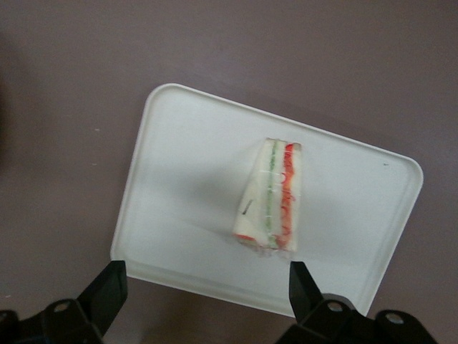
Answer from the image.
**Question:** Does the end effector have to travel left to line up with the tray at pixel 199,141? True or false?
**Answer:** true

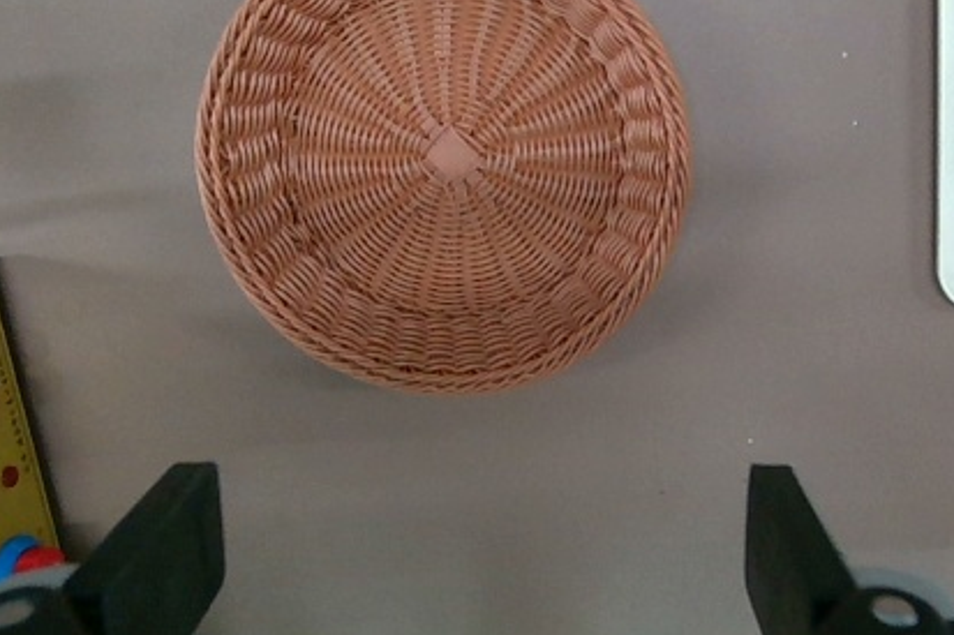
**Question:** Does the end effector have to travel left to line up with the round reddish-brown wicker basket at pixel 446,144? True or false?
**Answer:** true

